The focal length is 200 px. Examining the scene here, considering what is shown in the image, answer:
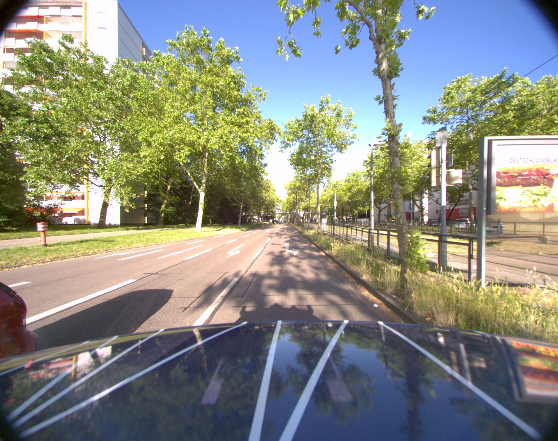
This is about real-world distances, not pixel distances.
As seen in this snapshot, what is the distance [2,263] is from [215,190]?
4158 centimetres

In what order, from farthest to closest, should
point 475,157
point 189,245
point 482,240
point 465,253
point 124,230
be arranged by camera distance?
1. point 124,230
2. point 475,157
3. point 189,245
4. point 465,253
5. point 482,240

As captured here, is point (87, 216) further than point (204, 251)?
Yes

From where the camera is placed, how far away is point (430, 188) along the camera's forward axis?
5895 millimetres

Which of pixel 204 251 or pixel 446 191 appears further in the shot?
pixel 204 251

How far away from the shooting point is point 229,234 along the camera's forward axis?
24630 mm

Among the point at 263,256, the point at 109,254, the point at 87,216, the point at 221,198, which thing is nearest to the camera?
the point at 263,256

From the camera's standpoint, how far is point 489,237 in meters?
3.21

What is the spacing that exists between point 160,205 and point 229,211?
20.9 metres

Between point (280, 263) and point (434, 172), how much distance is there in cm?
578

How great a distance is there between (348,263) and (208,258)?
6.47 meters

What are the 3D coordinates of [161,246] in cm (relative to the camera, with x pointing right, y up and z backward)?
(-843, -171, -1391)

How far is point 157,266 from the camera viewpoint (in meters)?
7.90

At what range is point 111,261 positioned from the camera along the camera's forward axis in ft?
29.4

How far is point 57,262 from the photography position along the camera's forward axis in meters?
8.62

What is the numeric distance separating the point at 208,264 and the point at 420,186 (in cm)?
3050

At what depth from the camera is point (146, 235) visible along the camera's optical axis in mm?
16930

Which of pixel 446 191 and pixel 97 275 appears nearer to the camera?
pixel 446 191

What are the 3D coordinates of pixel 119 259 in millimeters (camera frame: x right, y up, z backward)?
(-7857, -1776, -9562)

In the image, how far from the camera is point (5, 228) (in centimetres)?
1334

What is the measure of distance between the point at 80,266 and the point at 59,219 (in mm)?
16210

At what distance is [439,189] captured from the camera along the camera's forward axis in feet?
18.5

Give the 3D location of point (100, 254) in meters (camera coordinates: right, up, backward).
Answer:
(-9.56, -1.68, -10.42)
